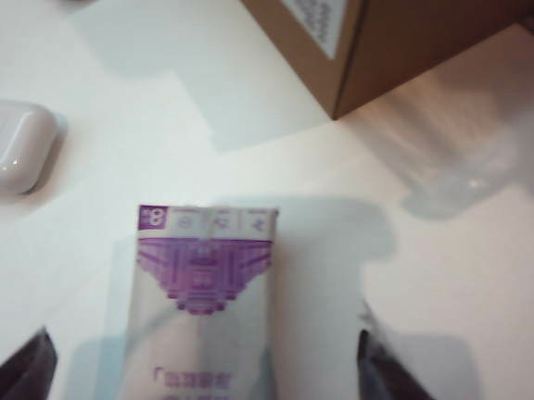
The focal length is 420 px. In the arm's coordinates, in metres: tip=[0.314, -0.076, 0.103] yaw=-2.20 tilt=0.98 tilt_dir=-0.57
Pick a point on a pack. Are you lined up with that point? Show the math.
Pack: at (205, 299)
Going straight down, the gripper lands at: (226, 360)
Gap right in the picture ≈ -0.008 m
Gap up in the picture ≈ 0.018 m
Picture right, in the arm's axes = (cos(yaw), sin(yaw)) = (cos(-2.20), sin(-2.20)) = (-0.589, -0.808)
Picture up, in the arm's axes = (-sin(yaw), cos(yaw)) = (0.808, -0.589)
Move = gap right * picture right + gap up * picture up = -0.008 * (-0.589, -0.808) + 0.018 * (0.808, -0.589) = (0.019, -0.004) m
New position = tip + move = (0.314, -0.076) + (0.019, -0.004) = (0.333, -0.080) m
Length of the move = sqrt(0.019^2 + (-0.004)^2) = 0.019 m
Lined up (within 0.02 m)? 0.019 < 0.02, so yes
